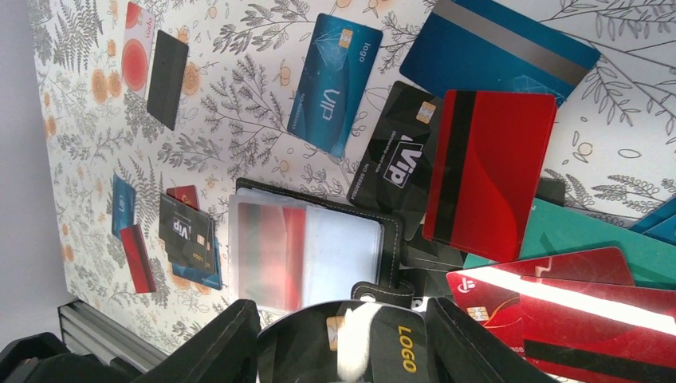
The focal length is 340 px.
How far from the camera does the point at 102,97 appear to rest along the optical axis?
420 millimetres

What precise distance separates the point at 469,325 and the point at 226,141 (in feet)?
0.897

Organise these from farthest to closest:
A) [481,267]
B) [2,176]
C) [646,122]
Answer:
[2,176] > [481,267] > [646,122]

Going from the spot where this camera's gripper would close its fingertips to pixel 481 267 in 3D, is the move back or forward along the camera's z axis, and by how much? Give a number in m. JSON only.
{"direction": "forward", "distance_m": 0.097}

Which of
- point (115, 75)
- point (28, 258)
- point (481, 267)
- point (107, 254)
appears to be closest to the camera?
point (481, 267)

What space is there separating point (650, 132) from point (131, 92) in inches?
17.44

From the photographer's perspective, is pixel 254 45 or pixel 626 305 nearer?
pixel 626 305

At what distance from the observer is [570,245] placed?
16.7 cm

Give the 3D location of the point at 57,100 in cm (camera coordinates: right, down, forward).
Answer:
(-41.4, -13.7, 49.7)

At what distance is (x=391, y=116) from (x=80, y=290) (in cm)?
60.7

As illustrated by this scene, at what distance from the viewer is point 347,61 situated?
0.225 m

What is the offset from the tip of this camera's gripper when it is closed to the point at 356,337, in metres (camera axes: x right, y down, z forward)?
(0.003, 0.006, 0.001)

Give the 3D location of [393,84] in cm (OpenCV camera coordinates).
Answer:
(3.3, -6.7, 20.9)

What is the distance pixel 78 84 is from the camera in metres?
0.452

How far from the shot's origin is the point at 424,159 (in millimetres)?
204

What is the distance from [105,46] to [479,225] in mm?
450

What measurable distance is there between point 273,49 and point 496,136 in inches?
6.85

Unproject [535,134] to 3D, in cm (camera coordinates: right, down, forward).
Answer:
(9.7, -3.0, 16.8)

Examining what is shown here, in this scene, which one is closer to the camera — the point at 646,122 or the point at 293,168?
the point at 646,122

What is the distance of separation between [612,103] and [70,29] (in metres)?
0.580

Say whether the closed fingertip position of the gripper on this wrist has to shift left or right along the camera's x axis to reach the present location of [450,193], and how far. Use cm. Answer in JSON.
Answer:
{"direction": "right", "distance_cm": 6.2}

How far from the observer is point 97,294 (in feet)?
1.700

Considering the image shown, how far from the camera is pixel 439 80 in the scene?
19.4 cm

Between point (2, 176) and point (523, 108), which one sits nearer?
point (523, 108)

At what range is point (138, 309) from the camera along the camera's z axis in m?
0.448

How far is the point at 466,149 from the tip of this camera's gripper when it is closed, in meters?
0.129

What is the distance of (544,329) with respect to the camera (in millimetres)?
178
